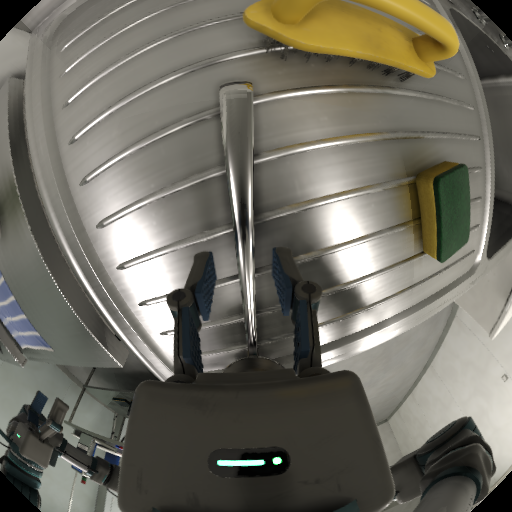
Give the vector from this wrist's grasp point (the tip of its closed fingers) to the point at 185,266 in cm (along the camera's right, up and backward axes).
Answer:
(-5.3, 0.3, -3.2)

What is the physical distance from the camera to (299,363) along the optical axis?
0.245 feet

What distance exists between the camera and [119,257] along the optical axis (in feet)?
0.523

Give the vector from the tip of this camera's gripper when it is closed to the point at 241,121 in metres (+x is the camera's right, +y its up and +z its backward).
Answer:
(0.000, 0.092, 0.035)

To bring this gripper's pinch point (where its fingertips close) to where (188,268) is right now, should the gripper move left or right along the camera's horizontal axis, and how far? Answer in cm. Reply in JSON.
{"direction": "left", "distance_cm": 5.1}

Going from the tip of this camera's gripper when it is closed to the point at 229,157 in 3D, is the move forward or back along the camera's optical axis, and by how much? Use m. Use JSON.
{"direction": "back", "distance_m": 0.023}

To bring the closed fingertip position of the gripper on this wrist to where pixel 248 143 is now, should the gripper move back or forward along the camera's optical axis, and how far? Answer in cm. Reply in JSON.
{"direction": "back", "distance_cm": 2.7}

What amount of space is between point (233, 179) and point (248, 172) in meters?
0.010

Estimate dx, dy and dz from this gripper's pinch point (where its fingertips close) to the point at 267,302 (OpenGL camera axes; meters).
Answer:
(0.019, -0.032, -0.054)

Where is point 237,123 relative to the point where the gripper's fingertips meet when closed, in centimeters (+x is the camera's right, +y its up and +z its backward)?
(-0.3, 9.1, 3.5)

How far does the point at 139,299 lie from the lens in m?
0.180

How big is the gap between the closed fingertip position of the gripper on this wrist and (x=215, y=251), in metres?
0.041

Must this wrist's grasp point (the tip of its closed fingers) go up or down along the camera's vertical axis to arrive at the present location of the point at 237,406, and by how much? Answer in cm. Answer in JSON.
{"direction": "down", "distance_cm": 2.7}

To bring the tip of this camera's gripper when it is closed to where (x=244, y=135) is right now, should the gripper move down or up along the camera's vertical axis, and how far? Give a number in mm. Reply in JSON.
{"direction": "up", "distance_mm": 85}

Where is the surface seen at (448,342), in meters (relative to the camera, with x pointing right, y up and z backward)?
(2.719, -1.222, -1.716)

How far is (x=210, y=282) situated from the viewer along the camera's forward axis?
0.424ft

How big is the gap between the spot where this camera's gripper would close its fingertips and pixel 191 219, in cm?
6.1

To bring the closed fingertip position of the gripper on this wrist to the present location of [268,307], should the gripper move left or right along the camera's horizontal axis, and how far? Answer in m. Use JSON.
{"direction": "right", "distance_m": 0.020}

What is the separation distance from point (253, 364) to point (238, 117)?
24.7cm
